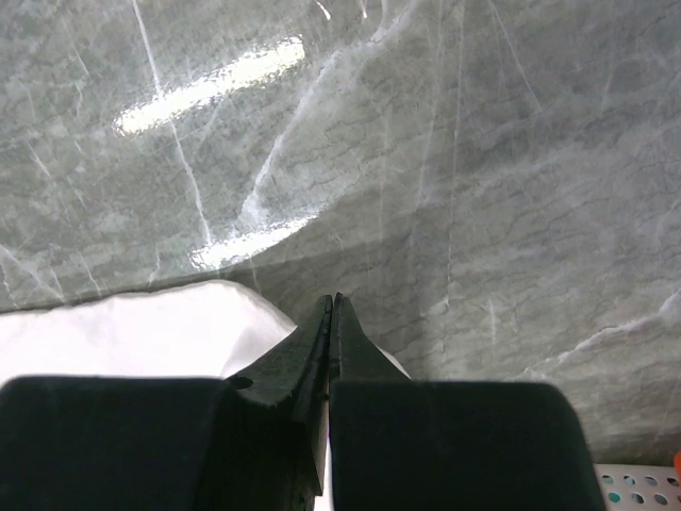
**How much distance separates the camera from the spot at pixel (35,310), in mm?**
254

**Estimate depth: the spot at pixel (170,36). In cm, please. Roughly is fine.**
17

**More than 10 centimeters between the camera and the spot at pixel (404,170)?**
yes

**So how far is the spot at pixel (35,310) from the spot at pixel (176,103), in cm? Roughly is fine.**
17

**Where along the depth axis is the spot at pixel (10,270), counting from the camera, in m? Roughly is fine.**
0.24

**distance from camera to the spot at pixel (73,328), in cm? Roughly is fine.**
25

